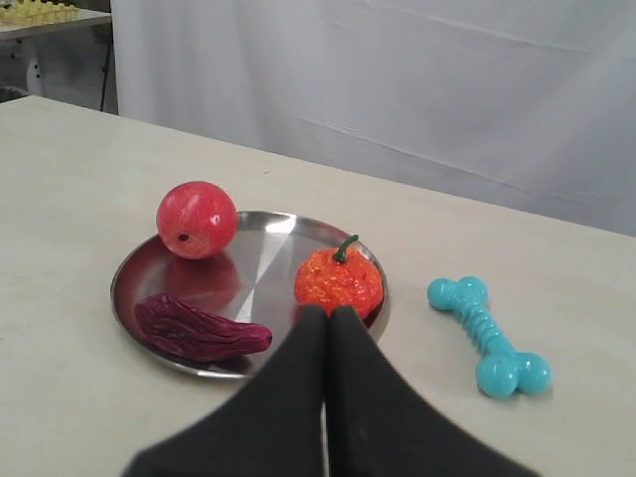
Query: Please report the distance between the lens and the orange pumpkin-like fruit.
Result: approximately 43.0 cm
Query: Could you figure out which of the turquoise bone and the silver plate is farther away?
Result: the silver plate
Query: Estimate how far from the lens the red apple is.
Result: approximately 48.2 cm
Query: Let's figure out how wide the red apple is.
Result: approximately 8.1 cm
